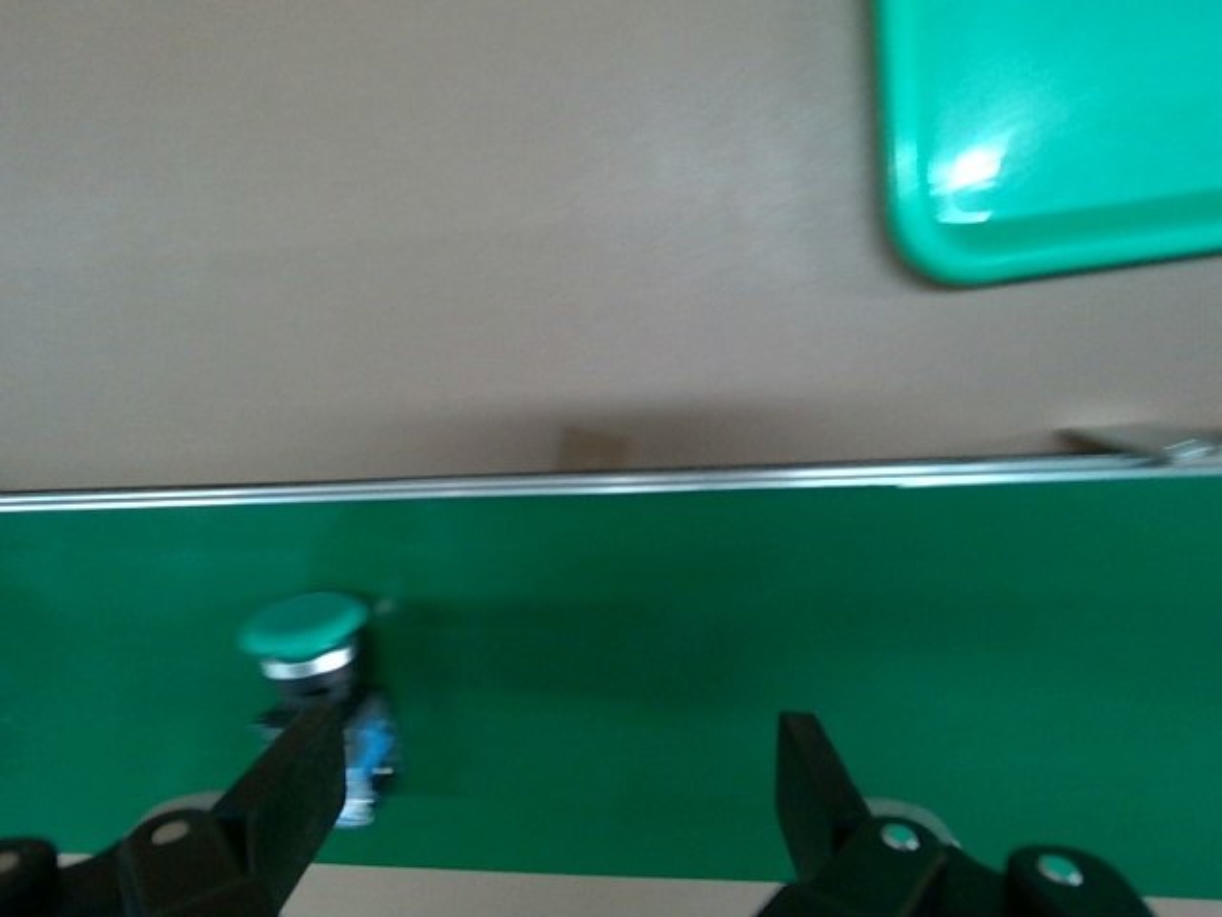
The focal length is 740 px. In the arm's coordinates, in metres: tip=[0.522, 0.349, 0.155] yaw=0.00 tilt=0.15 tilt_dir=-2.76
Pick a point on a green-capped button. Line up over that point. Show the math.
Green-capped button: pixel (294, 629)
Going straight down, the gripper lands at: (618, 592)
Gap right in the picture ≈ -0.100 m
Gap up in the picture ≈ -0.006 m
Picture right, in the arm's axes = (cos(yaw), sin(yaw)) = (cos(0.00), sin(0.00)) = (1.000, 0.000)
Picture up, in the arm's axes = (-sin(yaw), cos(yaw)) = (0.000, 1.000)
Move = gap right * picture right + gap up * picture up = -0.100 * (1.000, 0.000) + (-0.006) * (0.000, 1.000) = (-0.100, -0.006) m
New position = tip + move = (0.522, 0.349) + (-0.100, -0.006) = (0.422, 0.343) m
Length of the move = sqrt((-0.100)^2 + (-0.006)^2) = 0.100 m
Lined up before moving (within 0.02 m)? 0.100 >= 0.02, so no
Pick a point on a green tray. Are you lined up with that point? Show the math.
Green tray: pixel (1054, 125)
Going straight down, the gripper lands at: (618, 592)
Gap right in the picture ≈ 0.154 m
Gap up in the picture ≈ 0.160 m
Picture right, in the arm's axes = (cos(yaw), sin(yaw)) = (cos(0.00), sin(0.00)) = (1.000, 0.000)
Picture up, in the arm's axes = (-sin(yaw), cos(yaw)) = (0.000, 1.000)
Move = gap right * picture right + gap up * picture up = 0.154 * (1.000, 0.000) + 0.160 * (0.000, 1.000) = (0.154, 0.160) m
New position = tip + move = (0.522, 0.349) + (0.154, 0.160) = (0.676, 0.509) m
Length of the move = sqrt(0.154^2 + 0.160^2) = 0.222 m
Lined up (within 0.02 m)? 0.222 >= 0.02, so no
